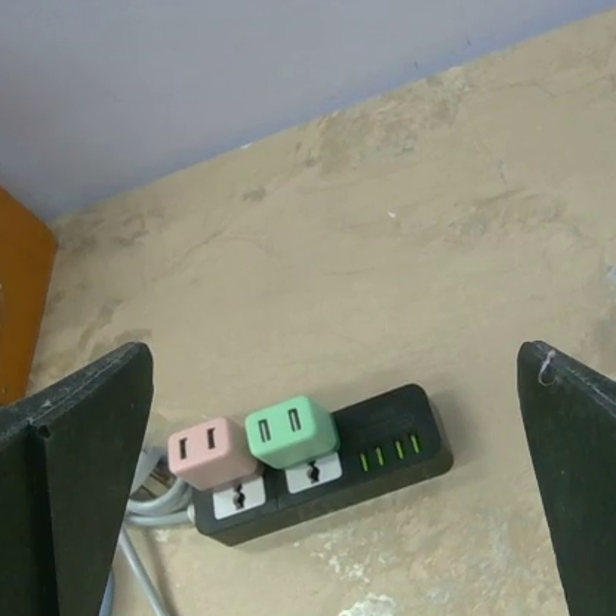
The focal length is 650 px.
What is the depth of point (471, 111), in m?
0.533
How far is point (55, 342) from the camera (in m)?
0.560
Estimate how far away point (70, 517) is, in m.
0.105
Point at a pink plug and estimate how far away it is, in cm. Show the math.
Position in the image: (212, 462)
Opposite edges: (172, 471), (246, 441)
Size in the image = sqrt((246 - 172)^2 + (471 - 441)^2) = 80 px
Physical size ≈ 4.4 cm
Depth = focal length * physical size / size in the image = 650 * 4.4 / 80 = 35.8 cm
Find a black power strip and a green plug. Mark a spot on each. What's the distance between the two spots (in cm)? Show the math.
Black power strip: at (391, 455), depth ≈ 36.9 cm
Green plug: at (290, 433), depth ≈ 34.5 cm
Gap across the image ≈ 5.9 cm
Depth gap = 36.9 - 34.5 = 2.4 cm
Total distance = sqrt(gap across the image^2 + depth gap^2) = sqrt(5.9^2 + 2.4^2) = 6.4 cm
